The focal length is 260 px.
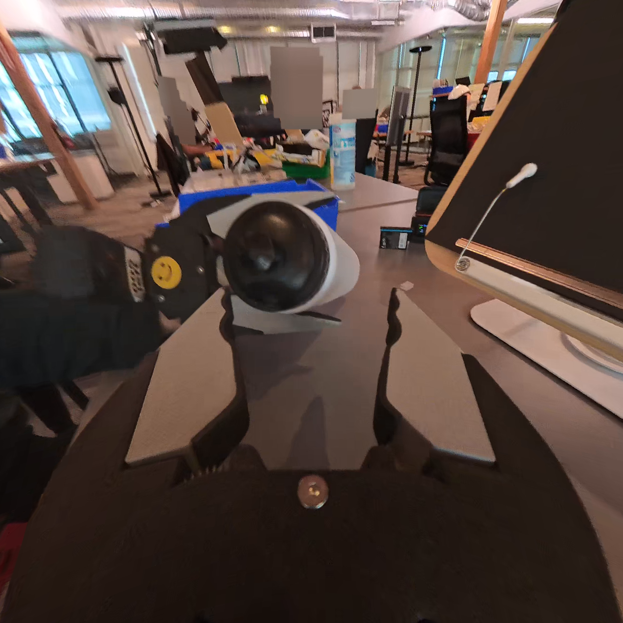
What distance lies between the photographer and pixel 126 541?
4.3cm

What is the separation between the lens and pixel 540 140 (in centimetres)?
21.7

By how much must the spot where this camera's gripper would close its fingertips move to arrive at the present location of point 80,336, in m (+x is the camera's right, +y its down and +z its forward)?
(-0.251, 0.042, 0.133)

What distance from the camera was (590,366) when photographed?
24.4cm

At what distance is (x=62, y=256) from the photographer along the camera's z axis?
0.132 metres

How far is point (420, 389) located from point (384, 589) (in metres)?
0.046

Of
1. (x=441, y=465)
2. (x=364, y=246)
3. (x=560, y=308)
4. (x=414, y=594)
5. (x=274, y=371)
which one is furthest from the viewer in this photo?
(x=364, y=246)

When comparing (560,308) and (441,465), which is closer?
(441,465)

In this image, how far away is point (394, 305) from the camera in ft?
0.387

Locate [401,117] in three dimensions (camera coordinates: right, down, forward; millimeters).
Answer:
(597, -1288, 1734)

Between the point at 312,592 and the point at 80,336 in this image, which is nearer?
the point at 312,592

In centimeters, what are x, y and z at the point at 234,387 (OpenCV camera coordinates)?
(-2.2, 2.2, 7.5)

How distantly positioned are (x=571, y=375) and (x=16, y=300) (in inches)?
21.33

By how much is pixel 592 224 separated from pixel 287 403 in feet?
0.880

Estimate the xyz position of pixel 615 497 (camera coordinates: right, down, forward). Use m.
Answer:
(0.193, 0.118, 0.166)

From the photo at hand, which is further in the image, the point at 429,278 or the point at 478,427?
the point at 429,278

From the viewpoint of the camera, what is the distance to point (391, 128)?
5.652 ft

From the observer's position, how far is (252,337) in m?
0.317

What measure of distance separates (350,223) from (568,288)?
0.497 meters

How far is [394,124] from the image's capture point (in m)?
1.721

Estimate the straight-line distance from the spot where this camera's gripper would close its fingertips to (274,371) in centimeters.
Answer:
14.7

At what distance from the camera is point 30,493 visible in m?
0.258

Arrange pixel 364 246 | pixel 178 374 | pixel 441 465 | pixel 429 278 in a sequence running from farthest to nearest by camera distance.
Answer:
pixel 364 246 > pixel 429 278 > pixel 178 374 > pixel 441 465

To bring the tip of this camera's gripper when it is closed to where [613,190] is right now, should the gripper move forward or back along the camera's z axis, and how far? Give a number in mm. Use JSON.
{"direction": "forward", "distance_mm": 25}

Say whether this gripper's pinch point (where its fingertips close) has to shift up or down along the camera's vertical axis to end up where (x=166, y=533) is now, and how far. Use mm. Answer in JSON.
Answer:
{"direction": "down", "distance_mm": 52}

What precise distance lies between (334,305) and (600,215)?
0.253m

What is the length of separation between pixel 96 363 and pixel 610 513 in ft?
1.494
